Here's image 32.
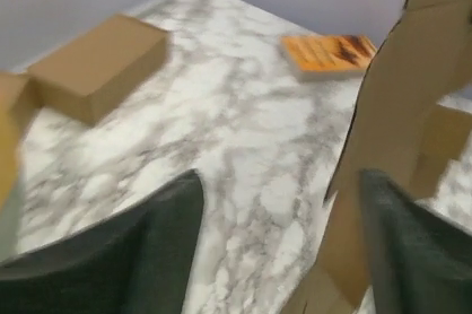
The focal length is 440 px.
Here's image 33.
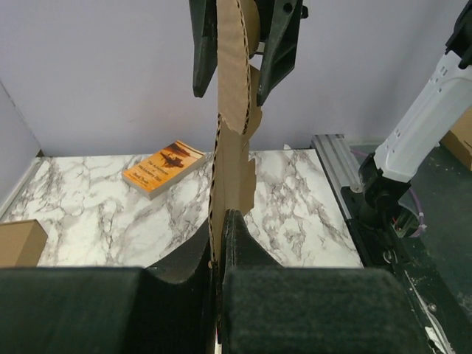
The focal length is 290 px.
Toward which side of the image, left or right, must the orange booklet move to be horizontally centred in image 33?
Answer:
right
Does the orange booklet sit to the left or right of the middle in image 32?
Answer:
right
